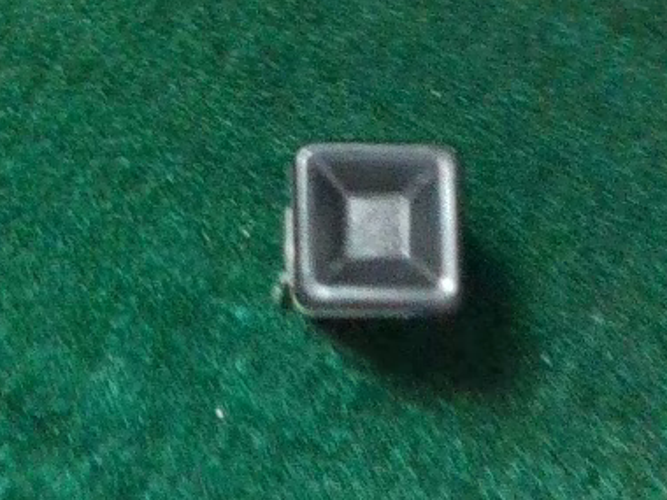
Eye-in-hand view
(1) Give me the range from the camera to the point at [186, 137].
Solution: 0.322 m
(2) Could you check which is nearer to the camera, the point at [429, 111] or the point at [341, 197]?
Solution: The point at [341, 197]
(3) Let me know the depth of the point at [336, 309].
Solution: 0.244 m
(4) Distance, the point at [186, 137] to the point at [429, 111]?
Solution: 0.074 m
(5) Distance of the point at [529, 244] relative to the point at [341, 197]?
Solution: 0.095 m
(6) What's the camera's distance to the point at [529, 244]?
Solution: 0.323 m
(7) Checking: how far is the point at [618, 260] from my camera right now?
Solution: 0.324 m
